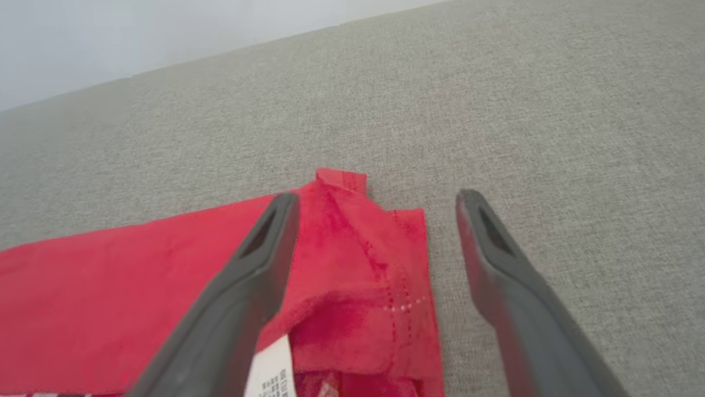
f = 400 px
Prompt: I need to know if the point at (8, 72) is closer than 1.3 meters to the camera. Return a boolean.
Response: True

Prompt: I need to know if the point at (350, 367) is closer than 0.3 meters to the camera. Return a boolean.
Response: True

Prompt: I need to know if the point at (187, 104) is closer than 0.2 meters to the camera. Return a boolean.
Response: False

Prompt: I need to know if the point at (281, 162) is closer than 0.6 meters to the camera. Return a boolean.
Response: True

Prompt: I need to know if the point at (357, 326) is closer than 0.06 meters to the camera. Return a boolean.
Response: False

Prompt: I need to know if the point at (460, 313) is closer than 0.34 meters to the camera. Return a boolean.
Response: True

